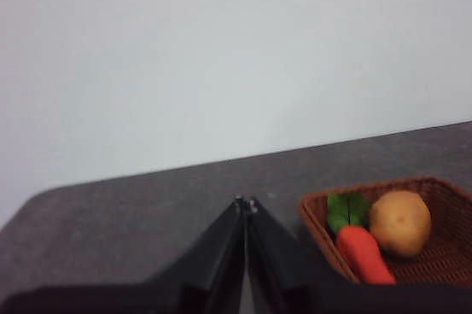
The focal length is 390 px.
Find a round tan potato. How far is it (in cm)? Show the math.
Location: (399, 216)
Endpoints: (400, 191), (400, 255)
Size in pixels = 255 - 191 = 64 px
Actual size ≈ 7.3 cm
Distance from the camera = focal length · actual size / size in pixels = 390 · 7.3 / 64 = 44.5 cm
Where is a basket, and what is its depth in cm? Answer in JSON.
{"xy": [467, 252], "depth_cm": 41.5}
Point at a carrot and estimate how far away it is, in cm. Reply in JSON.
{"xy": [357, 246], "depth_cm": 39.8}
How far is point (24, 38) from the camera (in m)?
0.664
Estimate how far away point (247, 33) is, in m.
0.727
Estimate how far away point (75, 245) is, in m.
0.543
